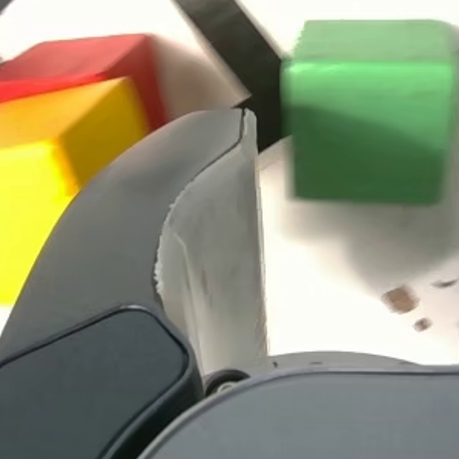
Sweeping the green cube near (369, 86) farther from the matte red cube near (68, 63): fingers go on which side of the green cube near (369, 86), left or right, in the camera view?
left
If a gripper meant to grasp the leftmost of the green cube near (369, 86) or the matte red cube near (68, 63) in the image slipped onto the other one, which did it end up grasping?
the green cube
